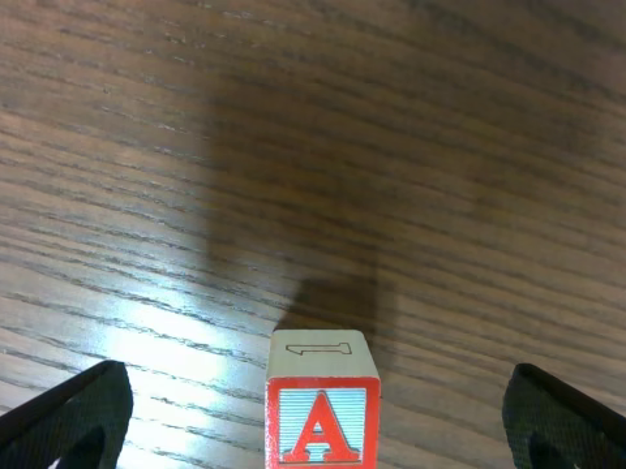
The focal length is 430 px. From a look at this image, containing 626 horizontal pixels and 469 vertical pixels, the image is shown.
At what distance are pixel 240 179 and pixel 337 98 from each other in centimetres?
3.8

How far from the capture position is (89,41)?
0.392ft

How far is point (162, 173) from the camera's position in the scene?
0.417 feet

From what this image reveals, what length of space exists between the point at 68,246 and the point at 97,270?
1.1 cm

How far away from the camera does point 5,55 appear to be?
11.9 cm

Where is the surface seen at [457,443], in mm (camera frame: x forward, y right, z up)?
(149, 51, -74)

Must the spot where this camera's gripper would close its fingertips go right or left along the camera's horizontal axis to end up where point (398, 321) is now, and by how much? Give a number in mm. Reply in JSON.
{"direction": "right", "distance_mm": 29}

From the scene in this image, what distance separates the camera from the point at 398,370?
143mm

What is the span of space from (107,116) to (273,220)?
5.7 centimetres

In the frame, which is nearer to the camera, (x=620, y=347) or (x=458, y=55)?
(x=458, y=55)

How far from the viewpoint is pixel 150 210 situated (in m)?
0.13

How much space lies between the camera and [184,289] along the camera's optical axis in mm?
134

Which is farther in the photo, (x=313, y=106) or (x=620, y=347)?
(x=620, y=347)

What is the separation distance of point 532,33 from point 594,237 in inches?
2.69

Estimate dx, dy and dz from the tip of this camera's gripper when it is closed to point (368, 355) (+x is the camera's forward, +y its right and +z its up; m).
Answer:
(0.024, 0.017, 0.000)

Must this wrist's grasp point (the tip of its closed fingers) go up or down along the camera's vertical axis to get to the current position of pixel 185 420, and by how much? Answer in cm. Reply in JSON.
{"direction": "down", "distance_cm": 2.9}

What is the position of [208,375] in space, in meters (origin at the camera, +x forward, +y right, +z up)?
(0.139, -0.035, -0.047)

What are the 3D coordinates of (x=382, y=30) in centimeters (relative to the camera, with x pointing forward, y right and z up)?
(12.3, 2.0, 6.0)

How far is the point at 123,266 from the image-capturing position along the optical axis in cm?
13.1

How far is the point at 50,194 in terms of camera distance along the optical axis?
12.6 centimetres

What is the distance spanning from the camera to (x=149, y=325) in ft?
0.44

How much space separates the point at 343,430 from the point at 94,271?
88 mm

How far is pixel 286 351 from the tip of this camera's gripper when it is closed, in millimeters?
27

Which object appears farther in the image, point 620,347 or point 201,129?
point 620,347

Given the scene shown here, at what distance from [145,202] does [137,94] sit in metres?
0.03
